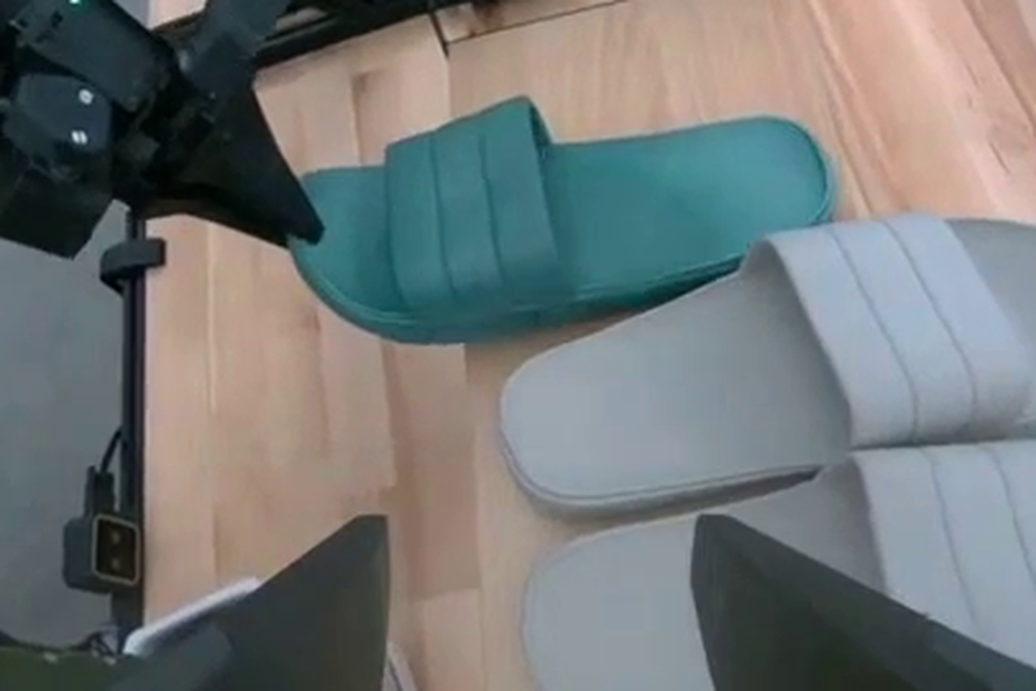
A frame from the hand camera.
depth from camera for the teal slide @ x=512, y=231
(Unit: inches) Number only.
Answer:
14.4
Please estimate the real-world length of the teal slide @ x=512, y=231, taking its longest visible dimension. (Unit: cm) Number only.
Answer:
25.1
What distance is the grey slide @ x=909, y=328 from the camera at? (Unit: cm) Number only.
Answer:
30.9
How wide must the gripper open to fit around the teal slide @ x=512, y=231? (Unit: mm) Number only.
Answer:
102
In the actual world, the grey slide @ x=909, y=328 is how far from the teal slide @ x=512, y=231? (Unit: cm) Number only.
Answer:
16.3
